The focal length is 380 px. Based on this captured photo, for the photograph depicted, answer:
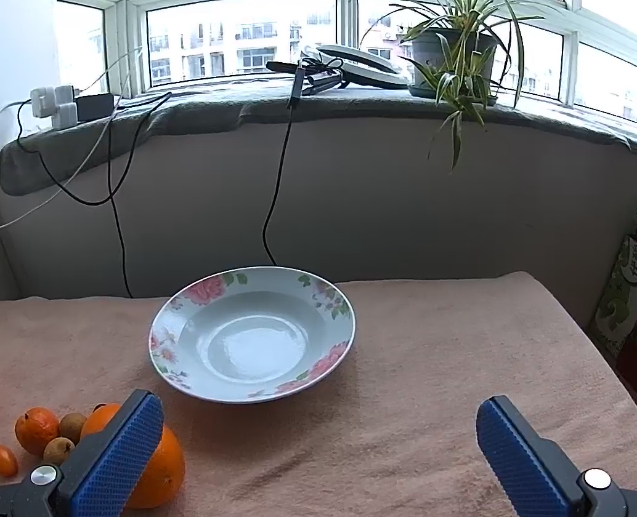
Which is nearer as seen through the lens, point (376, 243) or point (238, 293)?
point (238, 293)

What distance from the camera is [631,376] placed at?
1.839ft

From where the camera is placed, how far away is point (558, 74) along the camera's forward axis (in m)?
1.20

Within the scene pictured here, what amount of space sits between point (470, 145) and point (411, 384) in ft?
1.21

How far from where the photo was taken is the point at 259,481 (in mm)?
214

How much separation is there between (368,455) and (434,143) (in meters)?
0.42

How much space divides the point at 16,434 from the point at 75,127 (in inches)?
16.88

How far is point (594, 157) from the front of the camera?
1.681 feet

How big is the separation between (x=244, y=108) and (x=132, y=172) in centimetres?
17.8

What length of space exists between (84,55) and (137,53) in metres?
0.23

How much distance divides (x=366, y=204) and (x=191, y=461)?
0.40m

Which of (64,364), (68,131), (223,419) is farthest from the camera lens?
(68,131)

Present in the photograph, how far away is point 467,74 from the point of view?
1.222 ft

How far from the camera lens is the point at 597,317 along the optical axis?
66.8 centimetres

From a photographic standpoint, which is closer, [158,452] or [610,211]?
[158,452]

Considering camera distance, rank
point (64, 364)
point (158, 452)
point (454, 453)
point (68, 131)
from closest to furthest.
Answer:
point (158, 452)
point (454, 453)
point (64, 364)
point (68, 131)

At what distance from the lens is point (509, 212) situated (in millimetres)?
553

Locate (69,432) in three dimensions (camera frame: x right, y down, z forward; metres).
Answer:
(-0.189, 0.128, 0.219)

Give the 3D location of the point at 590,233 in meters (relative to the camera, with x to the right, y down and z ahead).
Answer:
(0.515, -0.058, 0.584)

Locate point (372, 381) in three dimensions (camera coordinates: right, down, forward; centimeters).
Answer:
(4.4, 9.9, 29.5)

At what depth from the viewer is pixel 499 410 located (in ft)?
0.29

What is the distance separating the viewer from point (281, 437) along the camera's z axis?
9.75 inches

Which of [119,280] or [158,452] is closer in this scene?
[158,452]
